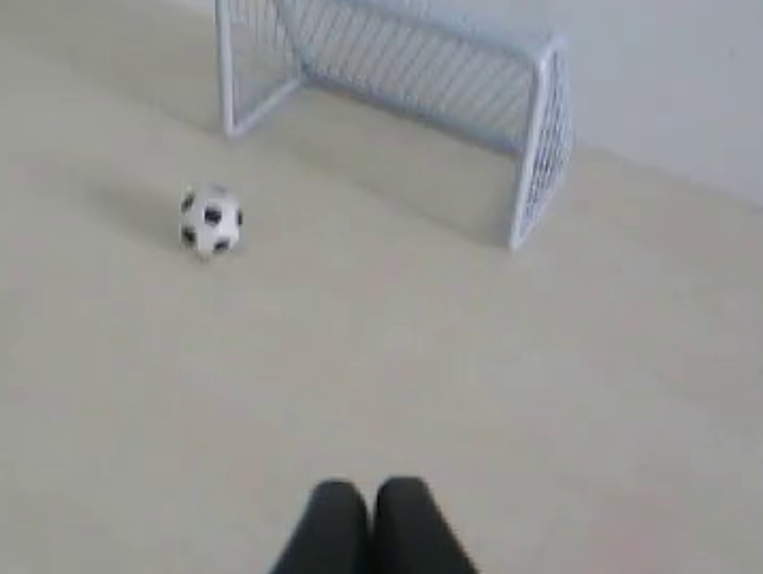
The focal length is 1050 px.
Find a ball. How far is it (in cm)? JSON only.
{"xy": [209, 210], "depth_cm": 58.6}
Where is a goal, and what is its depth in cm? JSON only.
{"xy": [301, 24], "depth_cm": 69.5}
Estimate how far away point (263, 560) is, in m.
0.45
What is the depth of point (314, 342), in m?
0.55
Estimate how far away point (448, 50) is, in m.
0.65
